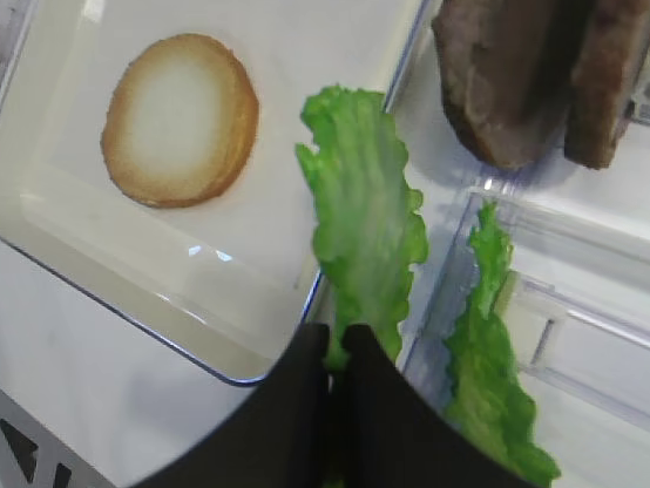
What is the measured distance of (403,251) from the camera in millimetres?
141

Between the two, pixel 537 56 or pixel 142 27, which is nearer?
pixel 537 56

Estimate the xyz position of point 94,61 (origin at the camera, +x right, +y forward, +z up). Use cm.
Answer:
(-14.4, 36.4, 11.4)

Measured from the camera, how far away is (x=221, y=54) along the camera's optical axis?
0.295 meters

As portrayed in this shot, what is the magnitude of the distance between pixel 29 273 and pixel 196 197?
153 millimetres

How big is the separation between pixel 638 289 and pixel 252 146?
0.624 ft

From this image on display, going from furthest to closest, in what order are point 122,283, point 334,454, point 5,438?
point 5,438 > point 122,283 > point 334,454

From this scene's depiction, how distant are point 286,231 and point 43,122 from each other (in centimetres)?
20.3

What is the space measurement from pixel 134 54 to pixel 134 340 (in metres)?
0.169

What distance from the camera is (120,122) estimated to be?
1.057ft

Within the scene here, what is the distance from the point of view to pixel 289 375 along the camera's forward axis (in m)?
0.094

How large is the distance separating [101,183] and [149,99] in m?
0.069

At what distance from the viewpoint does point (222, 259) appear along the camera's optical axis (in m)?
0.303

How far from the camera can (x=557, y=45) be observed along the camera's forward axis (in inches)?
7.49

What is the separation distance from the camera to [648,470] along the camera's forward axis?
0.209 meters

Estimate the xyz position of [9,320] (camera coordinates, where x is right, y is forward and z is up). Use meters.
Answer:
(-0.203, 0.380, -0.050)

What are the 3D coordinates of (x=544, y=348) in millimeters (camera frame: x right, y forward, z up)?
(88, 228, -42)

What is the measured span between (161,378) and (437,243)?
0.556 ft

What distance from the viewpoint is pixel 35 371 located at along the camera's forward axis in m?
0.364

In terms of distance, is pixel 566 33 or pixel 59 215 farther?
pixel 59 215

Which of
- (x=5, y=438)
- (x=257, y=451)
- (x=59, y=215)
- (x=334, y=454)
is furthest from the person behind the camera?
(x=5, y=438)

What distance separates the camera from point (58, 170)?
0.371 meters
